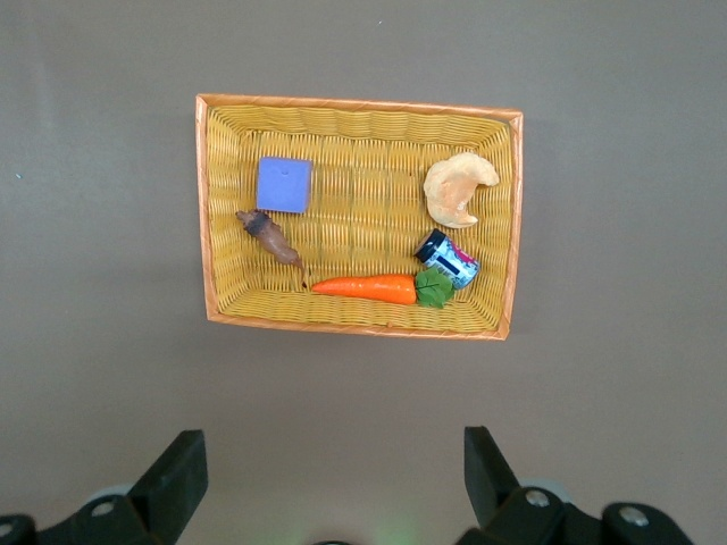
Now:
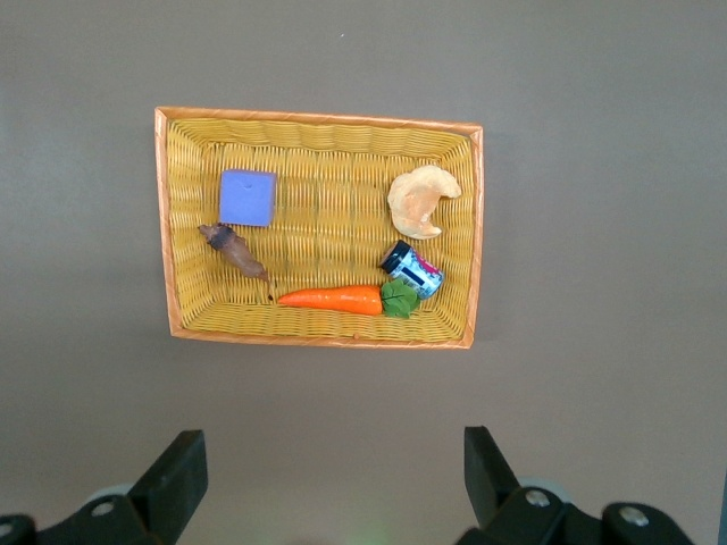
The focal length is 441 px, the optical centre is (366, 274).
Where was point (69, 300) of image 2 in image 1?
[111, 284]
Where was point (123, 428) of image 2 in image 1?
[159, 410]
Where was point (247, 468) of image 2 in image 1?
[278, 454]
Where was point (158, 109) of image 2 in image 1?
[199, 96]
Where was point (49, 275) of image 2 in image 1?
[93, 259]
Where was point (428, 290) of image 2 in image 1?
[463, 279]
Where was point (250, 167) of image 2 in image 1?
[286, 155]
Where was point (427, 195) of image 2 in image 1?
[464, 183]
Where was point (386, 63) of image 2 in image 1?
[424, 49]
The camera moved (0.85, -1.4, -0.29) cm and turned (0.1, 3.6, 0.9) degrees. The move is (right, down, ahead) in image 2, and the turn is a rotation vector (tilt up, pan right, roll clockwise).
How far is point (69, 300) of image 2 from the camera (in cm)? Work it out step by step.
In image 1: (111, 284)
Lens distortion: small
Without the rotation = (111, 284) rotated by (-0.1, -3.6, -0.9) degrees = (73, 290)
Shift in y = 290 - 300 = -10 px
Pixels from centre = 290 - 274 = 16 px
Depth = (focal length * move down - pixels from centre * move ahead) / shift = (441 * (-1.4) - 16 * (-0.29)) / (-10) = (-617.4 - (-4.64)) / (-10) = -612.76 / (-10) = 61.3 cm
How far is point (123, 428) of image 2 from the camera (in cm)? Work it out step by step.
In image 1: (159, 410)
Lens distortion: small
Without the rotation = (159, 410) rotated by (-0.1, -3.6, -0.9) degrees = (126, 419)
Shift in y = 419 - 428 = -9 px, too small to triangulate
Depth by eye ~ 64.0 cm
